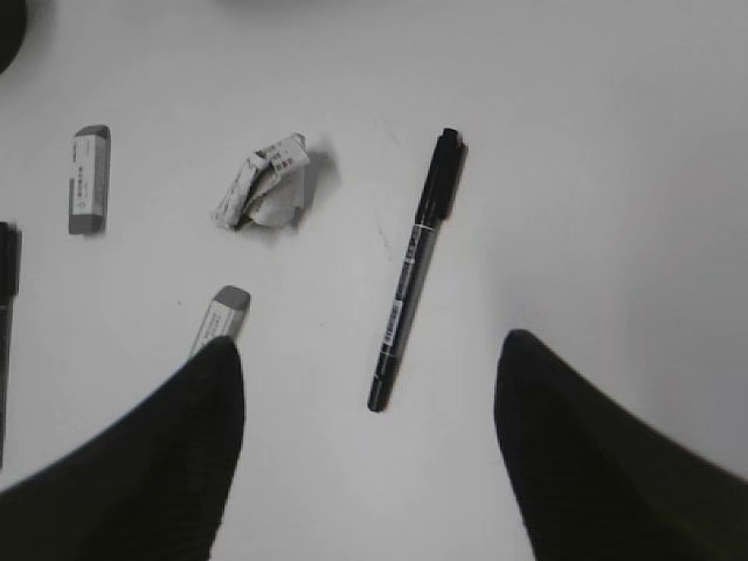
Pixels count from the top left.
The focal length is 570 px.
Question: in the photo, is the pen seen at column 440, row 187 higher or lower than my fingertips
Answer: higher

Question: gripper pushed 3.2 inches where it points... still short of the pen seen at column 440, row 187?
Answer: yes

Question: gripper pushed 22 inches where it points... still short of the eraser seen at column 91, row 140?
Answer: no

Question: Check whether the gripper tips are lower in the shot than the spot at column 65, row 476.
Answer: no

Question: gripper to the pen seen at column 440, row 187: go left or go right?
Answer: right

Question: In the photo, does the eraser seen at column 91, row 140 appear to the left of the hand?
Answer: yes

